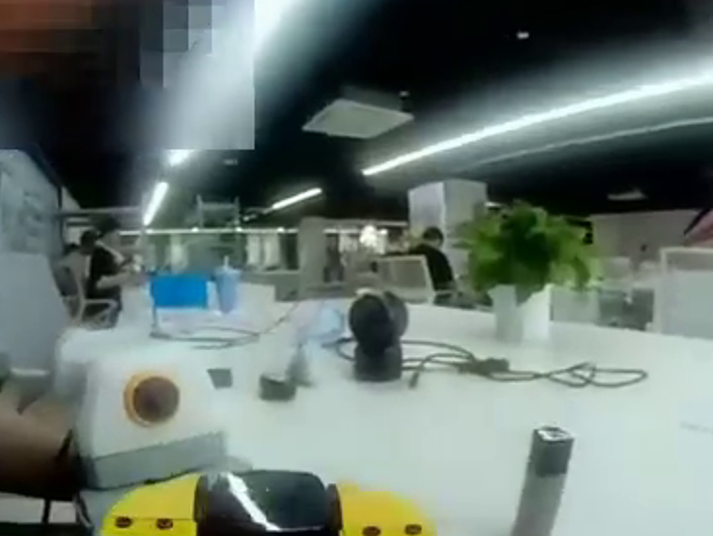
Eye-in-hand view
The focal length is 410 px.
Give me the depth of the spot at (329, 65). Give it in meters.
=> 3.227 m
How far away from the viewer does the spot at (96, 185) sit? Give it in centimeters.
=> 432.0 cm
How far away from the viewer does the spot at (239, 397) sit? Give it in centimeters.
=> 52.8 cm
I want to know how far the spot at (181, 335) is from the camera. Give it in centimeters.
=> 94.7 cm
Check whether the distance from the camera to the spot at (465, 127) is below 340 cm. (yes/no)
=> No
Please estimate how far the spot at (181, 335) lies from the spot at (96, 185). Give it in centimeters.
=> 454.1 cm
